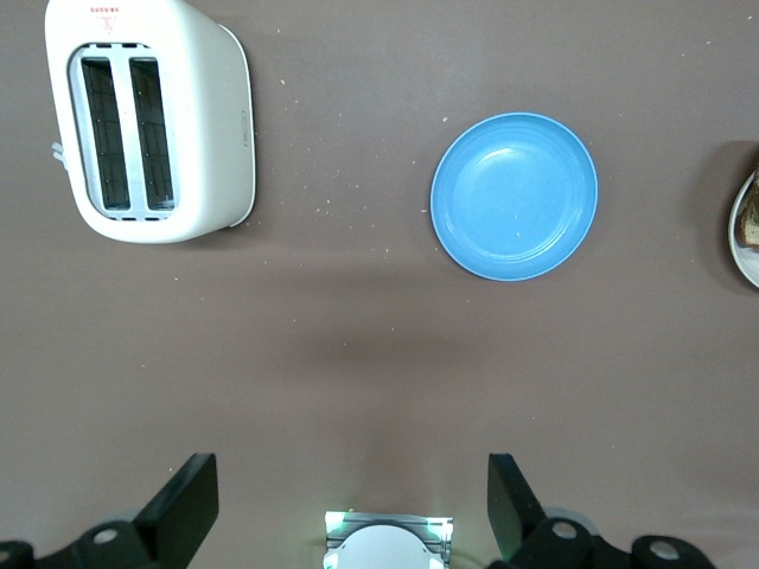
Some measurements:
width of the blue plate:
20.0 centimeters
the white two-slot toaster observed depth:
42.2 centimeters
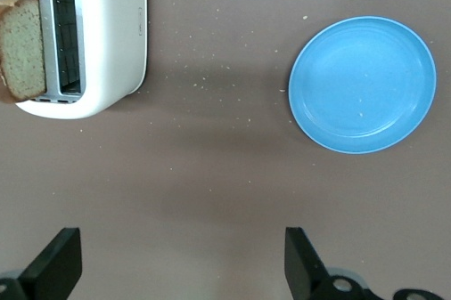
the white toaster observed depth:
37.8 centimeters
